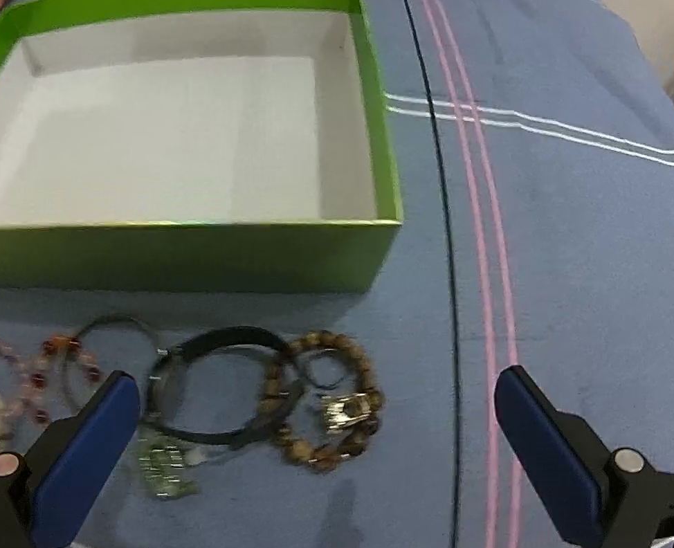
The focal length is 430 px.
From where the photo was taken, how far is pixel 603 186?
11.23 inches

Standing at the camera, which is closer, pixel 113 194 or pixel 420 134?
pixel 113 194

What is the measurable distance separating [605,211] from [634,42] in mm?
345

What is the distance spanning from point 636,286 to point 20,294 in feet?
1.340

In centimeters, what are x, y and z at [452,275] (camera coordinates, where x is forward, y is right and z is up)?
(24.1, 6.7, -0.1)

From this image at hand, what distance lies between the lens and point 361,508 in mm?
185

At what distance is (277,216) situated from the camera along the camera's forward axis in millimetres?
241

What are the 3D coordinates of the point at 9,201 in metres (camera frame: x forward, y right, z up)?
(0.225, -0.223, 0.046)

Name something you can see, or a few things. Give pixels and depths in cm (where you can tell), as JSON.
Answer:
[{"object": "green pendant", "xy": [164, 468], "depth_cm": 17.3}, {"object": "brown bead bracelet", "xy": [326, 403]}, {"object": "black band", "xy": [223, 389]}, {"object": "metal bangle", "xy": [112, 347]}, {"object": "empty green box", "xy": [160, 254], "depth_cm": 17.5}]

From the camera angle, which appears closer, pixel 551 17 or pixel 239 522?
pixel 239 522

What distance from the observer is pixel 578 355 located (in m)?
0.228

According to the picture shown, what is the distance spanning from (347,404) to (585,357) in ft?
0.499

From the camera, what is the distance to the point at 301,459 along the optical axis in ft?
0.614

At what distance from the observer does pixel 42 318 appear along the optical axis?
7.93 inches

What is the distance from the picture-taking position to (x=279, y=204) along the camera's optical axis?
0.245 meters

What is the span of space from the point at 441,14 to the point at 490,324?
30.5 cm

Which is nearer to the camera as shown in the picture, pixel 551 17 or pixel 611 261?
pixel 611 261

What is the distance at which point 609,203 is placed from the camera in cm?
27.9
